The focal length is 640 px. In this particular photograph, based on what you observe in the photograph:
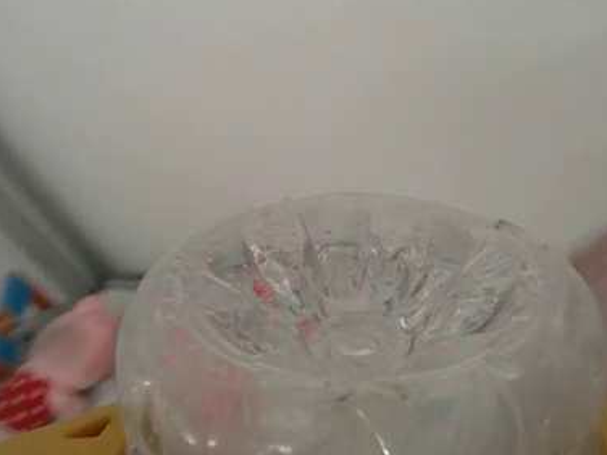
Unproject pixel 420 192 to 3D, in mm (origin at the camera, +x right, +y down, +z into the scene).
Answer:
(121, -36, 649)

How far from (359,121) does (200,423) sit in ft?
1.79

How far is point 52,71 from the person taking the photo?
2.460 ft

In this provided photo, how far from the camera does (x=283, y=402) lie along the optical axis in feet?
0.27

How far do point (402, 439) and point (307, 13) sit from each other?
1.669 feet

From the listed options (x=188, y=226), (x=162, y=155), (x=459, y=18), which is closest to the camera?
(x=459, y=18)

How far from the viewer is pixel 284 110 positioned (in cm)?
64.1

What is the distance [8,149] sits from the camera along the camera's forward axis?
0.92 m

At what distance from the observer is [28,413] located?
2.621 ft

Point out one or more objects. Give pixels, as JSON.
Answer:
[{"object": "clear bottle", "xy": [359, 362]}]

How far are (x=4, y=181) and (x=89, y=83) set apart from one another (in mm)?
262

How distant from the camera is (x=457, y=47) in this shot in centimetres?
50.7

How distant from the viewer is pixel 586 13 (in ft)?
1.45

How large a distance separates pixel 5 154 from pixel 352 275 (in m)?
0.90

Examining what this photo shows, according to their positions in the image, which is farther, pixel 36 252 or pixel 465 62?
pixel 36 252

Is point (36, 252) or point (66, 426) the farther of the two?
point (36, 252)

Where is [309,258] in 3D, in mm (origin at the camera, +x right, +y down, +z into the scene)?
(1, 6, 122)

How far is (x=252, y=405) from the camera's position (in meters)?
0.08
